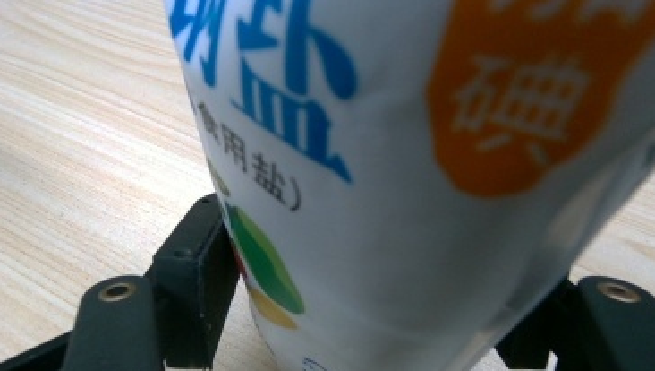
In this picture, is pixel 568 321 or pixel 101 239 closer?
pixel 568 321

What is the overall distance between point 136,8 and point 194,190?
0.170 metres

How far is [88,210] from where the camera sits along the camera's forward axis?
144 millimetres

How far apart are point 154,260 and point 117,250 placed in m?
0.078

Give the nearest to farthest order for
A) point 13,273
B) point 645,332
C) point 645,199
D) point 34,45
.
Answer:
point 645,332 → point 13,273 → point 645,199 → point 34,45

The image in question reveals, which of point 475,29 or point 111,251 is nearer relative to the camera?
point 475,29

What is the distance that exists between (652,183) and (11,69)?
31.8cm

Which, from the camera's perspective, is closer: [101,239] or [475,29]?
[475,29]

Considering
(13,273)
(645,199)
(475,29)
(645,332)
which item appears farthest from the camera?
(645,199)

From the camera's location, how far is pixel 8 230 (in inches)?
5.31

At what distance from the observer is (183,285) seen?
6.9 centimetres

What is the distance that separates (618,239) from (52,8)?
33.4cm

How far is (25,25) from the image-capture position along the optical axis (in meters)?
0.227

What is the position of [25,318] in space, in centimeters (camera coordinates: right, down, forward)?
(-9.4, 4.1, 11.5)

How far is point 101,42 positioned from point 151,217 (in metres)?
0.140

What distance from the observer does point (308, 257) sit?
5.4 centimetres

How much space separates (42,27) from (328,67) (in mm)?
271

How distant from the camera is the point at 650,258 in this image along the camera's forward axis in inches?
5.99

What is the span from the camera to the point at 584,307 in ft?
0.215

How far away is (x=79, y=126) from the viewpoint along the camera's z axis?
0.174 m

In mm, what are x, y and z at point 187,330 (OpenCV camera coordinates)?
(-26, 27, 71)

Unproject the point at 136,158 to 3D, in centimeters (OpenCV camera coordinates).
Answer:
(-8.2, -1.2, 16.3)

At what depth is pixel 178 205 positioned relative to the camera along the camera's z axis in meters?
0.149
